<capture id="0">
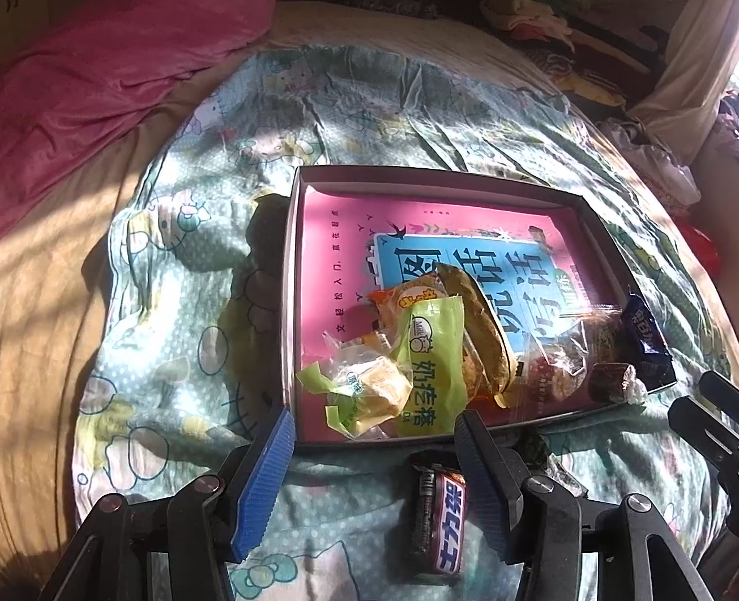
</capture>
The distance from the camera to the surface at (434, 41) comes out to 830mm.
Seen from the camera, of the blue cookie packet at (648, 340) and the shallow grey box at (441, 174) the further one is the shallow grey box.
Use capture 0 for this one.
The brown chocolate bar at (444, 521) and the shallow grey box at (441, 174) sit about 278mm from each other.
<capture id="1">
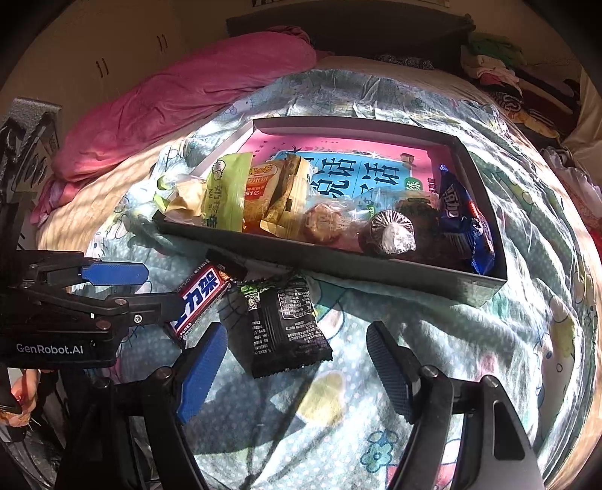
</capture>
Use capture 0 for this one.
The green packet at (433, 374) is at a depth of 177mm.
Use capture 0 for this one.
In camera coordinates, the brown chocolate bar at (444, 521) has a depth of 157mm.
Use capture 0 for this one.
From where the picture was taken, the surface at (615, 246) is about 284mm away.
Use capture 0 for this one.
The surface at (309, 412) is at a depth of 193mm.
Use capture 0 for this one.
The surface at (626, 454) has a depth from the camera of 201mm.
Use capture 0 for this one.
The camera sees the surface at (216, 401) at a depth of 182mm.
